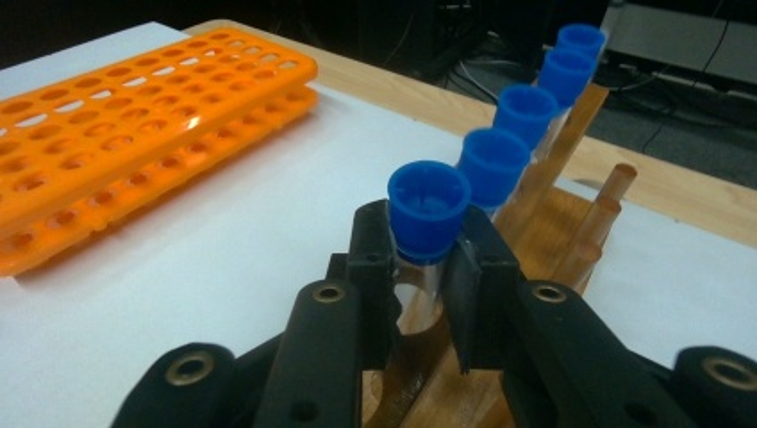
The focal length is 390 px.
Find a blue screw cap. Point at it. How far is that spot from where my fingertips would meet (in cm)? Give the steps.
Where the fingertips would meet: pixel (408, 236), depth ≈ 11.2 cm
Blue screw cap: pixel (527, 107), depth ≈ 10.0 cm
Forward = object depth − fingertip depth = 10.0 − 11.2 = -1.2 cm
Right of the fingertips ≈ 3.0 cm
Down from the fingertips ≈ -3.4 cm
Distance = √(forward² + right² + down²) = √((-1.2)² + 3.0² + (-3.4)²) = 4.7 cm
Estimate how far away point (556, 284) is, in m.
0.073
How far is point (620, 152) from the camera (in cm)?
33.5
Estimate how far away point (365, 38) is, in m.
1.450
